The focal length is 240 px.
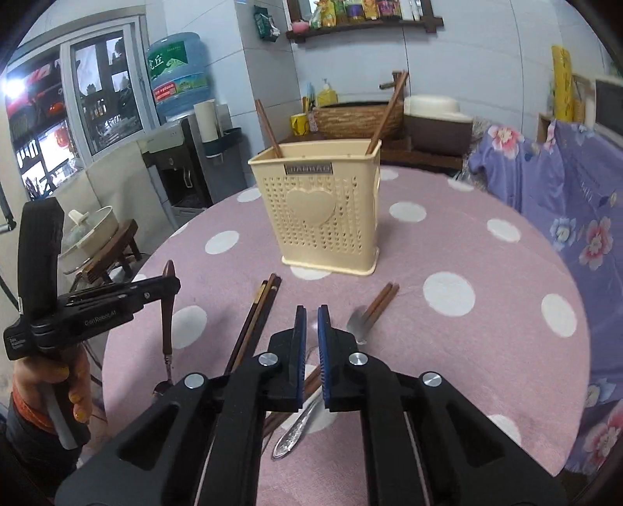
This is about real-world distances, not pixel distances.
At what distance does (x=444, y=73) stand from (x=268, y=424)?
1.31 meters

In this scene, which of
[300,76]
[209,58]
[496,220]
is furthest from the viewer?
[300,76]

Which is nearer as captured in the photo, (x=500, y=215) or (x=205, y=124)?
(x=500, y=215)

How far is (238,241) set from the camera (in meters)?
0.42

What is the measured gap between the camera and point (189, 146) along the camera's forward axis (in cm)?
79.9

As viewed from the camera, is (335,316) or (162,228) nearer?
(335,316)

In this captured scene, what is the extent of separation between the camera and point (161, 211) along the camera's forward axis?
105.1 centimetres

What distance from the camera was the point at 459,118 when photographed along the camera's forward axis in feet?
1.72

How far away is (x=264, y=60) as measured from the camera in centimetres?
81.8

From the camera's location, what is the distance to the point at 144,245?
0.99m

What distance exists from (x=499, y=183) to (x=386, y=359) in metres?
0.68

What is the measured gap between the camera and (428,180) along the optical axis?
501mm

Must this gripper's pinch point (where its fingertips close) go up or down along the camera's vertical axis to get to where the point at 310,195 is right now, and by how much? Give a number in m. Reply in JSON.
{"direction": "up", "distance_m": 0.097}

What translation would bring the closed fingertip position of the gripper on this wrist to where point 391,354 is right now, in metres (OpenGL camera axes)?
(0.079, -0.064, -0.083)

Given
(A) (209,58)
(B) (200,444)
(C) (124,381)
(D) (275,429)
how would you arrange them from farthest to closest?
(A) (209,58)
(C) (124,381)
(D) (275,429)
(B) (200,444)

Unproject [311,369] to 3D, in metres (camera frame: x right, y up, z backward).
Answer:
(0.001, -0.107, -0.198)

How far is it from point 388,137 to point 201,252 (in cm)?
75.5

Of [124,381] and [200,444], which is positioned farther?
[124,381]

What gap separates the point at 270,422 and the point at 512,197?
800mm

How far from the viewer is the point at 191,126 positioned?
0.77 metres

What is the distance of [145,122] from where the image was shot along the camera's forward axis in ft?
2.82

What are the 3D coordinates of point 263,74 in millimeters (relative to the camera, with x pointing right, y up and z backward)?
(-213, 798, -843)

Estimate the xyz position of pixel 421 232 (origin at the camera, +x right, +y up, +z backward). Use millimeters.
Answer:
(176, 30, -354)

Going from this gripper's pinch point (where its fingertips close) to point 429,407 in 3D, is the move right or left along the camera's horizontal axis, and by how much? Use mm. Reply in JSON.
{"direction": "right", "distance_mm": 32}

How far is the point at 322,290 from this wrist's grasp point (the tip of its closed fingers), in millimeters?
169

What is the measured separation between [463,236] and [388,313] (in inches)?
7.86

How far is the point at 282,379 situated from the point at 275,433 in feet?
0.48
